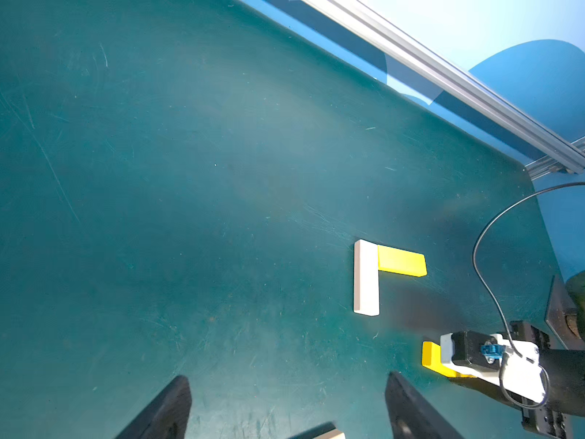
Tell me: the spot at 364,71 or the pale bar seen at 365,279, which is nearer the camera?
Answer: The pale bar seen at 365,279.
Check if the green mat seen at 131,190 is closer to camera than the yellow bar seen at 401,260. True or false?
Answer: True.
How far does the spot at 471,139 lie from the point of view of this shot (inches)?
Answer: 21.8 in.
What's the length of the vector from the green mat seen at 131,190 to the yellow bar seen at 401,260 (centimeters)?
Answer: 32.5 cm.
